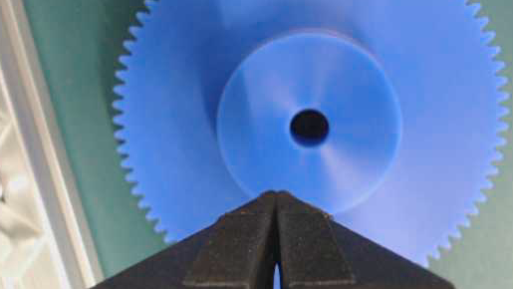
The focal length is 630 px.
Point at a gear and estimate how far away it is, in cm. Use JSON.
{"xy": [315, 102], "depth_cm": 19.9}
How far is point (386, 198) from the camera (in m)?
0.215
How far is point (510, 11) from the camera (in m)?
0.214
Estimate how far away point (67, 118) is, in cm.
22.6
